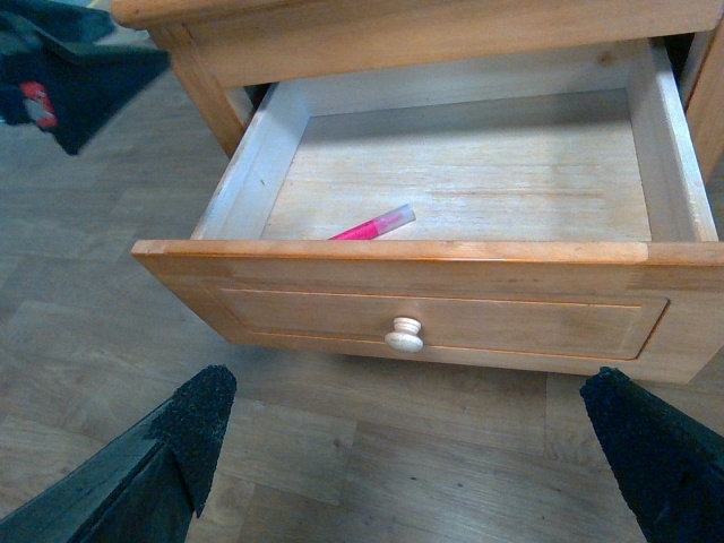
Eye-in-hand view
The distance separating the pink marker @ [373, 224] from the fingertips is 30.7 centimetres.
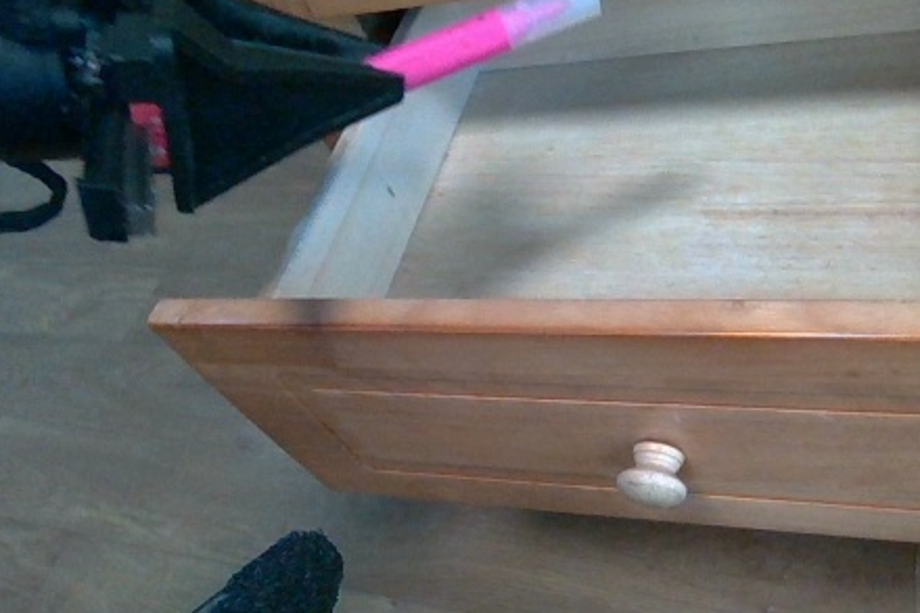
The distance separating the drawer @ [826, 461] from the fingertips is 21.0 centimetres.
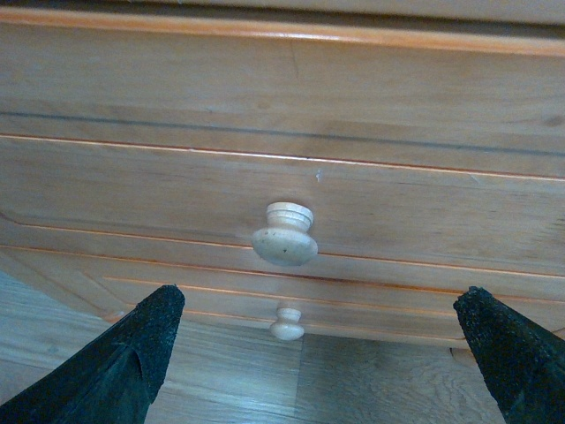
The distance separating the drawer @ [415, 199] from the fingertips is 5.0 centimetres.
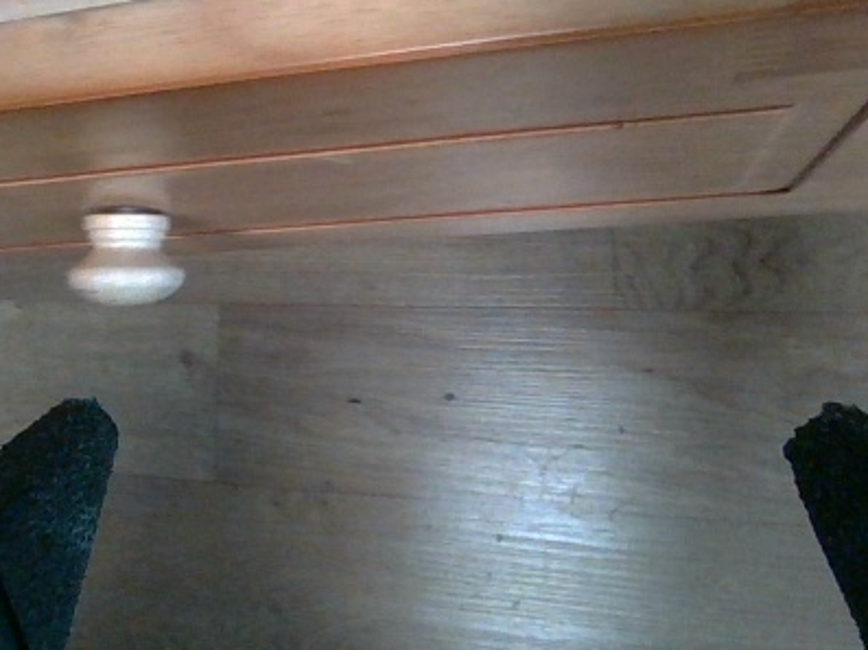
The distance separating the knob @ [123, 254] from the fingertips is 11.5 centimetres.
